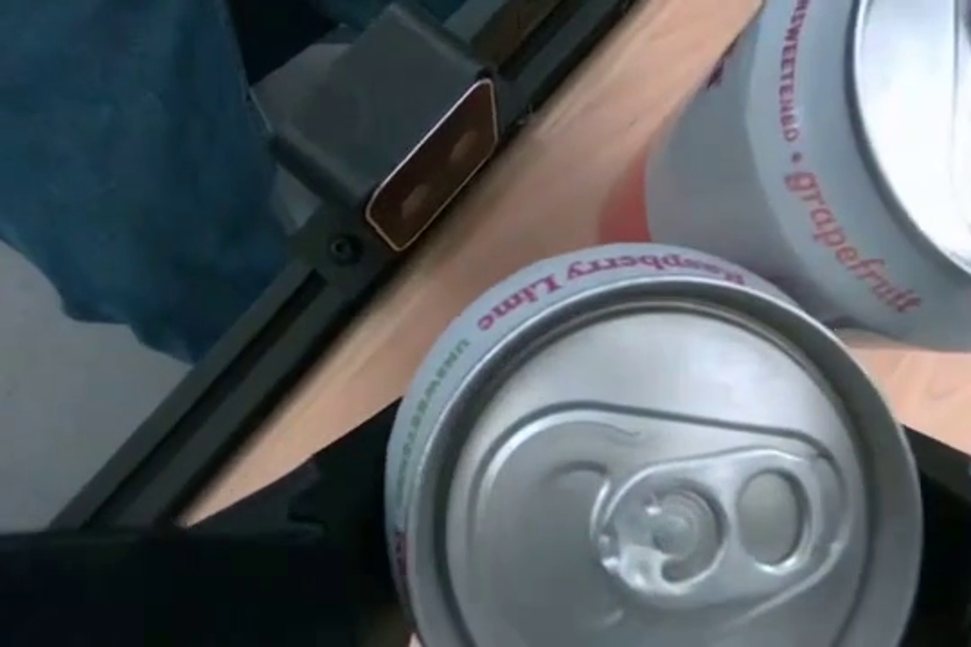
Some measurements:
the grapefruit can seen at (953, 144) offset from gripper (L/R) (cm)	right 4
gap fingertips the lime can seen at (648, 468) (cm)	5
